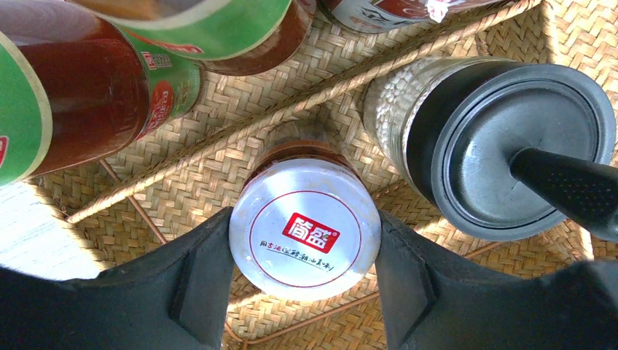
### Which is more close to camera, the spot at pixel x=343, y=308 or the spot at pixel x=420, y=82? Answer in a sentence.
The nearer to the camera, of the spot at pixel x=343, y=308 and the spot at pixel x=420, y=82, is the spot at pixel x=420, y=82.

### What's the depth to the spot at pixel x=616, y=113? Report lengths in inches. Answer in a sentence.
From the look of it, the spot at pixel x=616, y=113 is 8.3 in from the camera.

### the depth at the spot at pixel x=383, y=71? Report lengths in inches. Answer in a sentence.
The z-distance from the camera to the spot at pixel x=383, y=71 is 5.4 in.

### Please determine whether the spot at pixel x=184, y=72 is closer to the camera than the spot at pixel x=407, y=286. Answer yes or no.
No

### If you stretched a string from the spot at pixel x=383, y=71 straight to the spot at pixel x=616, y=113, how long would it be? Report lengths in inches. Answer in a sentence.
The actual distance between the spot at pixel x=383, y=71 and the spot at pixel x=616, y=113 is close to 7.5 in.

### Need depth of the spot at pixel x=333, y=211 from the camera. Report lengths in inches. Answer in a sentence.
From the viewpoint of this photo, the spot at pixel x=333, y=211 is 4.7 in away.

### Find the real distance, not the image one, between the spot at pixel x=333, y=211 and the spot at pixel x=407, y=286. Report lengths in inches. Answer in a sentence.
A string stretched from the spot at pixel x=333, y=211 to the spot at pixel x=407, y=286 would measure 1.5 in.

